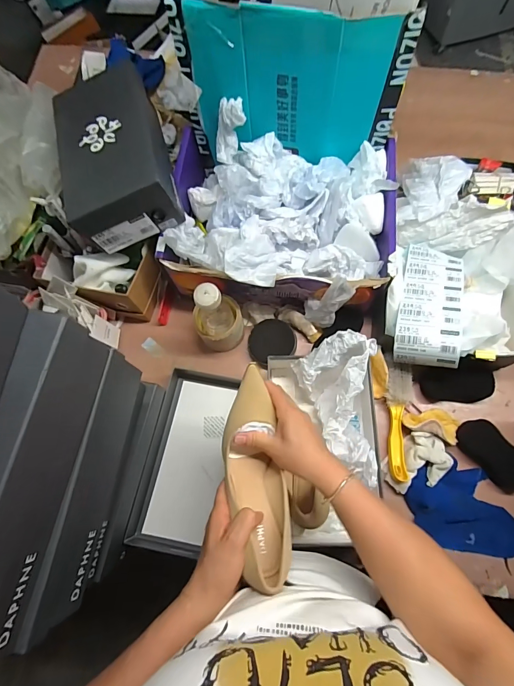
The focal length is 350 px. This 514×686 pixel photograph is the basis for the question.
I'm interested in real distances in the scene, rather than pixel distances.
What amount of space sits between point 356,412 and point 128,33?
2521 mm

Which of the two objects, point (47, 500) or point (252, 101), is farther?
point (252, 101)

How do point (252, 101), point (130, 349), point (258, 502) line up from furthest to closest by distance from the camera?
point (130, 349) → point (252, 101) → point (258, 502)

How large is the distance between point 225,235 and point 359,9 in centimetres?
35.0

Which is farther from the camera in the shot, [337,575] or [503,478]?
[503,478]

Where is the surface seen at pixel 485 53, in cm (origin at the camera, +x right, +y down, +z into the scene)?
(114.6, -143.9, 175.7)

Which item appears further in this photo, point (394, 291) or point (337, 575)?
point (394, 291)

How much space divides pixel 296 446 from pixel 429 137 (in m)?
0.90

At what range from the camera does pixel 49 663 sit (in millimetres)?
1203

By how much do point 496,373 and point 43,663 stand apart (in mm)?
1681

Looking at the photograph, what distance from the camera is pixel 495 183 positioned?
71.1 cm

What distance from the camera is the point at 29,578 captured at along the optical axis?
0.32m

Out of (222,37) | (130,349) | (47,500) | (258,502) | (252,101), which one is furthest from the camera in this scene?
(130,349)

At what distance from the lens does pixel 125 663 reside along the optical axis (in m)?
0.32

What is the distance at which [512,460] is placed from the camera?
59.6cm

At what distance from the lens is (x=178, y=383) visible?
2.243 ft

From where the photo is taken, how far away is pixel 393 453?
60.1 cm

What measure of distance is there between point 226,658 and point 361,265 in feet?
1.81

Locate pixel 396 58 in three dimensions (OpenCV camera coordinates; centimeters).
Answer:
(20.6, -41.5, 52.0)

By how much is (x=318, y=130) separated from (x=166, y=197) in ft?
0.99

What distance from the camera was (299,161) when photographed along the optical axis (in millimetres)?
689

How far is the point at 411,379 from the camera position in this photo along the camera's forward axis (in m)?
0.62

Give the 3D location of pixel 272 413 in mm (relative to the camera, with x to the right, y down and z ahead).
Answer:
(22, 91, 445)
